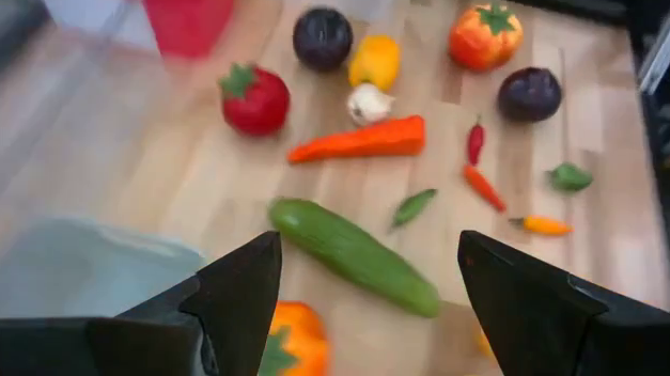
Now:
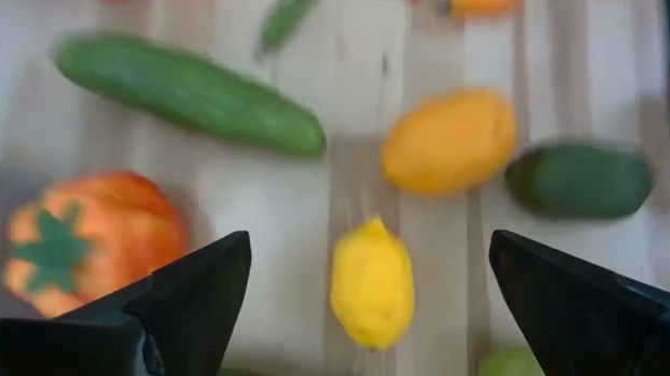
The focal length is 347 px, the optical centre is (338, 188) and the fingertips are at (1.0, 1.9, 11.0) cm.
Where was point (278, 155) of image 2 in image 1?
[396, 306]
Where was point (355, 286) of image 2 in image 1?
out of view
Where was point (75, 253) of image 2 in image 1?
[284, 365]
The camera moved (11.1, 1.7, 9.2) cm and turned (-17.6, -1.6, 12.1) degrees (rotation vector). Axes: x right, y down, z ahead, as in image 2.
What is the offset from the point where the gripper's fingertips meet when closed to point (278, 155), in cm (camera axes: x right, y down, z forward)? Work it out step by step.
Match in image 1: (396, 306)
Lens distortion: small
With the camera's turn undone = (396, 306) rotated by (17.6, 1.6, -12.1) degrees = (415, 181)
Shift in x = 415 − 278 = 137 px
Pixels from centre = 415 − 338 = 77 px
Depth = (focal length × move right − pixels from centre × move ahead) / shift = (347 × 11.1 − 77 × 9.2) / 137 = (3851.7 − 708.4) / 137 = 3143.3 / 137 = 22.9 cm
Right of the camera = (x − centre x) × depth / focal length = (278 − 338) × 22.9 / 347 = -4.0 cm
Down from the camera = (y − centre y) × depth / focal length = (155 − 188) × 22.9 / 347 = -2.2 cm
Offset = (right, down, depth) − fingertips = (-4.0, -2.2, 22.9) − (1.0, 1.9, 11.0) = (-5.0, -4.1, 11.9) cm
Would the fingertips close on that exact spot? no
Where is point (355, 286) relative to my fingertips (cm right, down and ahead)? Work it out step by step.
Match in image 1: out of view, so can't triangulate
Estimated depth ≈ 16.8 cm
Right of the camera = (x − centre x) × depth / focal length = (355 − 338) × 16.8 / 347 = 0.8 cm
Down from the camera = (y − centre y) × depth / focal length = (286 − 188) × 16.8 / 347 = 4.7 cm
Offset = (right, down, depth) − fingertips = (0.8, 4.7, 16.8) − (1.0, 1.9, 11.0) = (-0.2, 2.8, 5.8) cm
Would the fingertips close on that exact spot? no
